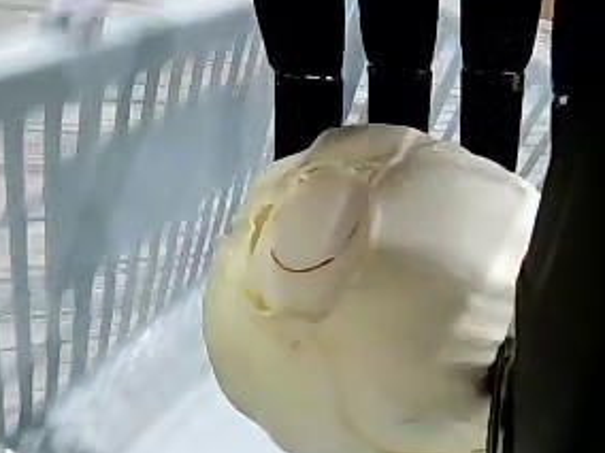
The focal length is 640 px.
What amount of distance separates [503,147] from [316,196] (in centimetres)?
6.4

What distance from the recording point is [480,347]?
10.2 cm

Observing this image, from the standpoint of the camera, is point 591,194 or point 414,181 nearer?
point 591,194

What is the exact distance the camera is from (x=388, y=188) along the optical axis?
10.9 centimetres

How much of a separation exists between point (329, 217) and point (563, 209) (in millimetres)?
55

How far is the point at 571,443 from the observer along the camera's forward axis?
0.233 ft

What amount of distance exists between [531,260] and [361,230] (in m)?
0.04

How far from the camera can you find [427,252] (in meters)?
0.10

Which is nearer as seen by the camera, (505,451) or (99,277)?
(505,451)

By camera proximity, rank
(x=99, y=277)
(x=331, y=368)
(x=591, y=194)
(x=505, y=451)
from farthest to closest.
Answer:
(x=99, y=277) > (x=331, y=368) > (x=505, y=451) > (x=591, y=194)

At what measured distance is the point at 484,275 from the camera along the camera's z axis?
0.334ft

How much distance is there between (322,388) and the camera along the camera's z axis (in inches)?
4.63

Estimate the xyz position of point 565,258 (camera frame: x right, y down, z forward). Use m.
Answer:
(0.027, 0.004, 0.063)

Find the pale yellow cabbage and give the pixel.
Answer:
(373, 300)

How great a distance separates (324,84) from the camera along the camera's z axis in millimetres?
153

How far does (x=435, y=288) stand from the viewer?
103mm

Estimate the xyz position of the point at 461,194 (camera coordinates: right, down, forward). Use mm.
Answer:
(26, -5, 106)

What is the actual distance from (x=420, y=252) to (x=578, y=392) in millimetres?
41
